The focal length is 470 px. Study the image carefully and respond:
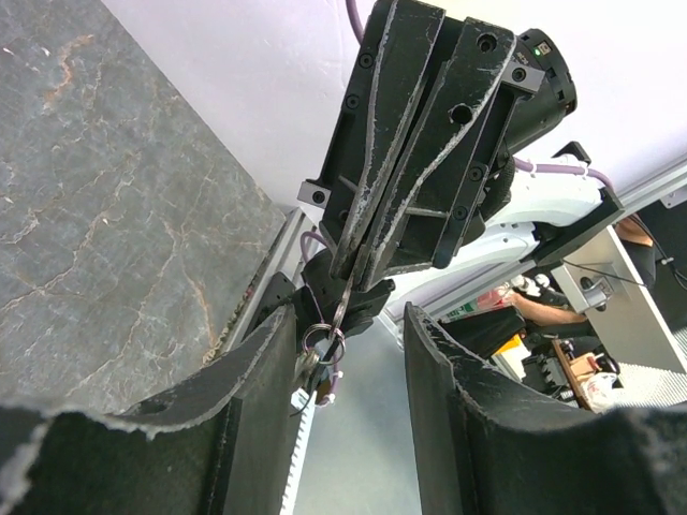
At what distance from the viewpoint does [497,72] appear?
178mm

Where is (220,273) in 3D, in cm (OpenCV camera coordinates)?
(-13.7, 1.7, 52.3)

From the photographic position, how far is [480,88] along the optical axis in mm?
176

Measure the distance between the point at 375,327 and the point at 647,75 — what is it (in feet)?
1.824

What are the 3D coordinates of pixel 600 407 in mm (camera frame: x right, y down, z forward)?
(1646, 959, 2905)

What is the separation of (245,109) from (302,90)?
0.306 feet

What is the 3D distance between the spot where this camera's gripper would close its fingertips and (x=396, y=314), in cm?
72.1

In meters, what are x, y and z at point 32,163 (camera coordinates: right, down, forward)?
(-0.259, -0.078, 0.392)

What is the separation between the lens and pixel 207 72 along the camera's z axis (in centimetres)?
69.2

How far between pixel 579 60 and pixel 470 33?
0.579 metres

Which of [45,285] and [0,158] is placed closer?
[45,285]

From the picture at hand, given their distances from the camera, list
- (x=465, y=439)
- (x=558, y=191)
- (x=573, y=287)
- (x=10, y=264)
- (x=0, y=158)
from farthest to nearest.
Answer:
1. (x=573, y=287)
2. (x=558, y=191)
3. (x=0, y=158)
4. (x=10, y=264)
5. (x=465, y=439)

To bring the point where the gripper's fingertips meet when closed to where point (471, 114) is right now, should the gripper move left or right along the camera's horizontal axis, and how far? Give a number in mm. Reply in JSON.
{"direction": "right", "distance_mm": 46}

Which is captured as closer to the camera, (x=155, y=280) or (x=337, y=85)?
(x=155, y=280)

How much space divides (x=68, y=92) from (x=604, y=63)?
0.679 m

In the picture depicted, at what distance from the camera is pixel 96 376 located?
1.108 feet

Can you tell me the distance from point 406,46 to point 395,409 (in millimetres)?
595

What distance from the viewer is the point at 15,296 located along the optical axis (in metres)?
0.321

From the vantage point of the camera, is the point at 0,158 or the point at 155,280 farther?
the point at 155,280

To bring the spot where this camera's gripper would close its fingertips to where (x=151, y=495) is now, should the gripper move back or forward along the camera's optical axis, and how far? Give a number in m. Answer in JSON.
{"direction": "back", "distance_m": 0.099}

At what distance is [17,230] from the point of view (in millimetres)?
348

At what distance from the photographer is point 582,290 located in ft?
3.030

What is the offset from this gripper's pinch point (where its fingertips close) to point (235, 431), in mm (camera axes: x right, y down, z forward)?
(-19, 8, -78)

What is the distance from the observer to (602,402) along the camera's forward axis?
115.21 inches

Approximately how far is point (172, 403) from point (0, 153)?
0.397 m

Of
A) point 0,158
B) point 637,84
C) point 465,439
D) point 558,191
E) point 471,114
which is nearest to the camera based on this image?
point 465,439

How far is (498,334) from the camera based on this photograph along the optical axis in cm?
81.5
